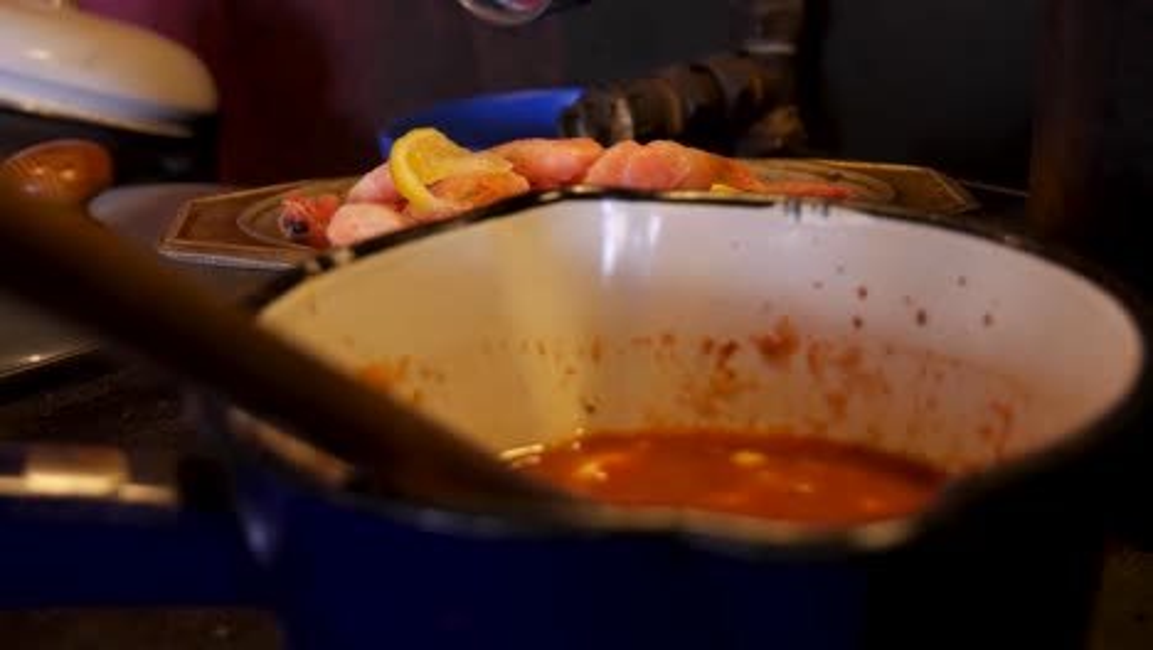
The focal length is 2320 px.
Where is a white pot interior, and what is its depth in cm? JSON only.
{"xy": [728, 326], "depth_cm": 51.6}
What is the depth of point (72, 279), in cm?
36.0
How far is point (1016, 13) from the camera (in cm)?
93.8
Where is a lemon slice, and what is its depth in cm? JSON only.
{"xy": [434, 166], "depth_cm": 73.1}
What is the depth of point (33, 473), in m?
0.407
